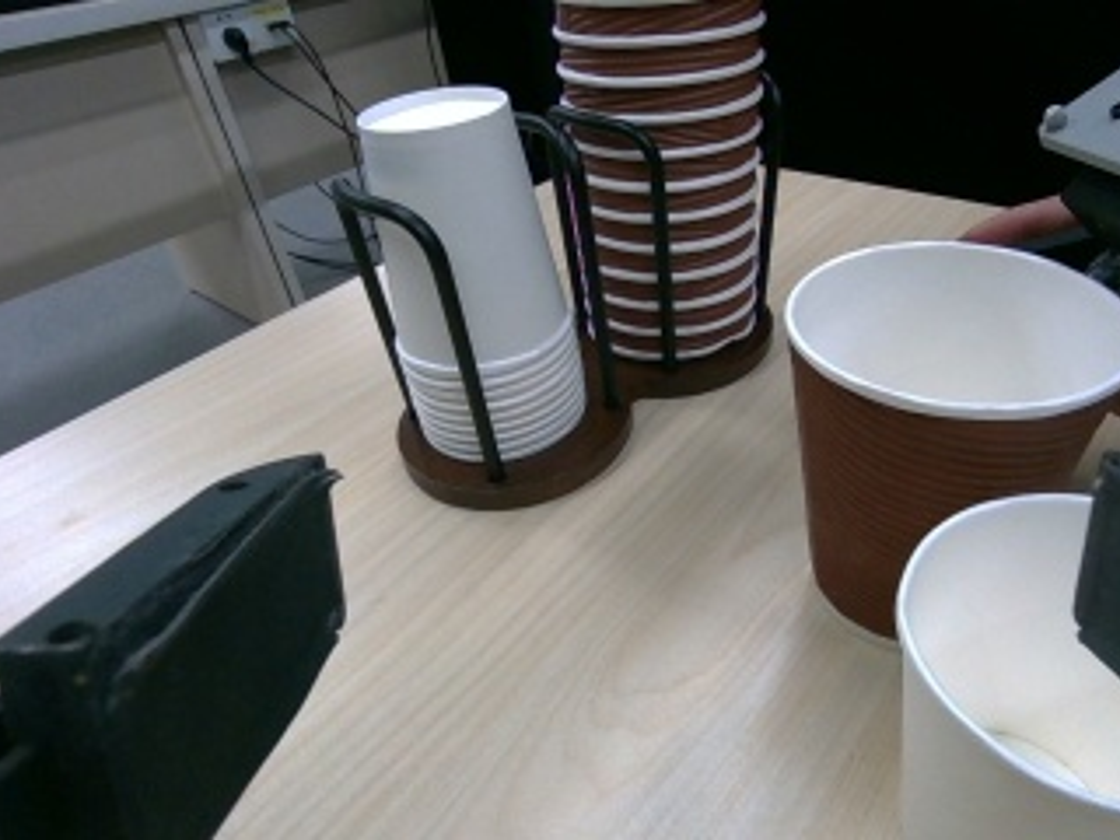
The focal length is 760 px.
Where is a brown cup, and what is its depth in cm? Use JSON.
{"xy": [936, 456], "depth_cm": 18.5}
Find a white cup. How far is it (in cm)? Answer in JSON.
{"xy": [1009, 698], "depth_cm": 21.0}
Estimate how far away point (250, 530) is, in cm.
7.0
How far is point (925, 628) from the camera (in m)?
0.178
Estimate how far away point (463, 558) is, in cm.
29.3
